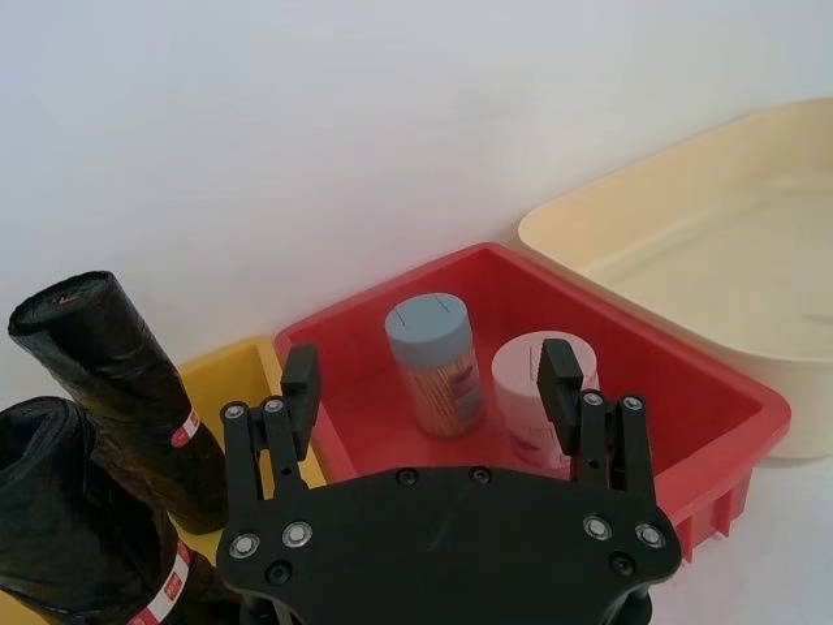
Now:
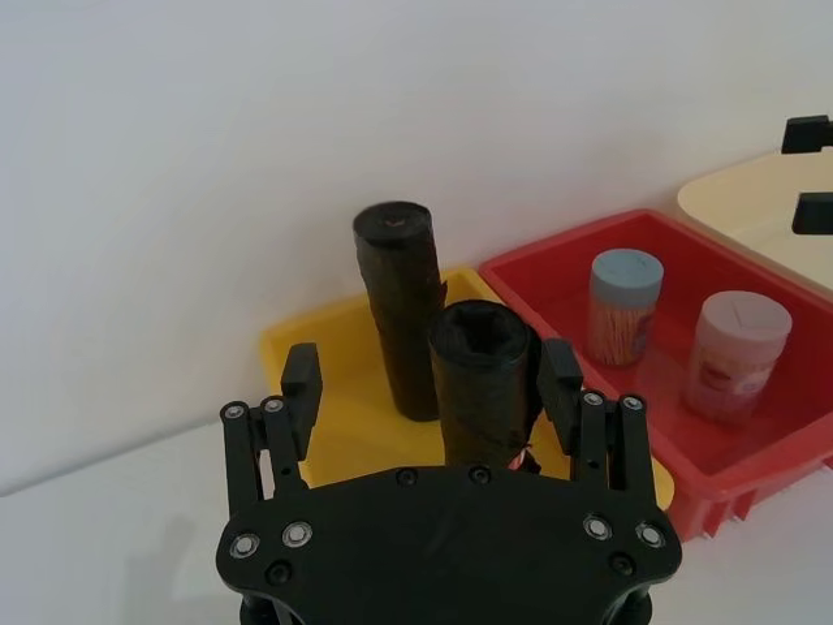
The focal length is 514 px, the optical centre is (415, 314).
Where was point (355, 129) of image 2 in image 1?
[45, 196]
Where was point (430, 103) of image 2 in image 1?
[145, 156]
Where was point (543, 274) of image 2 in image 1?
[367, 334]
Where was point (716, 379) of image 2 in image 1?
[527, 451]
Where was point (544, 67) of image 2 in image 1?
[296, 99]
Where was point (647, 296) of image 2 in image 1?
[452, 349]
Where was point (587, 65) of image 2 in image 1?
[356, 91]
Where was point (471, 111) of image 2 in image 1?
[209, 159]
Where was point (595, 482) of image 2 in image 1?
on the gripper
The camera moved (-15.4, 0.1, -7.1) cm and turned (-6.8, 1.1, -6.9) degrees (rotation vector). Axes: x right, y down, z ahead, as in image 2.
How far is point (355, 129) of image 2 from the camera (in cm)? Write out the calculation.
Match in image 1: (45, 196)
Lens distortion: small
With the camera's turn undone = (45, 196) rotated by (6.8, -1.1, 6.9) degrees = (36, 80)
Shift in x = 36 − 355 = -319 px
Pixels from centre = 36 − 415 = -379 px
Depth = (focal length × move right − pixels from centre × move ahead) / shift = (514 × (-15.4) − (-379) × (-7.1)) / (-319) = (-7915.6 − 2690.9) / (-319) = -10606.5 / (-319) = 33.2 cm
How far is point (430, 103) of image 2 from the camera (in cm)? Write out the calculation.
Match in image 1: (145, 156)
Lens distortion: small
With the camera's turn undone = (145, 156) rotated by (6.8, -1.1, 6.9) degrees = (145, 50)
Shift in x = 145 − 430 = -285 px
Pixels from centre = 145 − 415 = -270 px
Depth = (focal length × move right − pixels from centre × move ahead) / shift = (514 × (-15.4) − (-270) × (-7.1)) / (-285) = (-7915.6 − 1917) / (-285) = -9832.6 / (-285) = 34.5 cm
